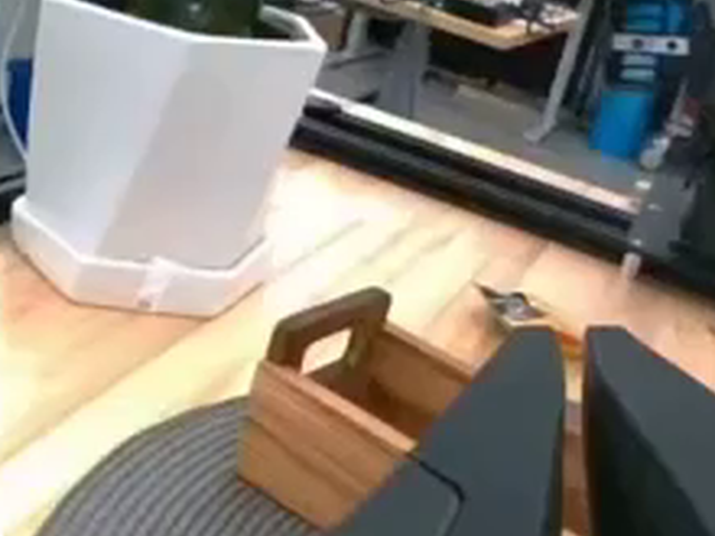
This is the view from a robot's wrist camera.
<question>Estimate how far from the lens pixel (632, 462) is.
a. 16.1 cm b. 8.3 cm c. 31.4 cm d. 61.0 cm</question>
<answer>b</answer>
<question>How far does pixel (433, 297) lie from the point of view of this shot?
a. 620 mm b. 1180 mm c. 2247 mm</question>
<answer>a</answer>
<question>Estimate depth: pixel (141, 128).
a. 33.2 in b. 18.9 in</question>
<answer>b</answer>
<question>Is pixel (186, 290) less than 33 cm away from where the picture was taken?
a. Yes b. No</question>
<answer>b</answer>
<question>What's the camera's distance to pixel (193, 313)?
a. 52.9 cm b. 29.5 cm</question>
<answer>a</answer>
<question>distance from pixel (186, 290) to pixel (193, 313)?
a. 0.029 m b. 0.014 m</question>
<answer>b</answer>
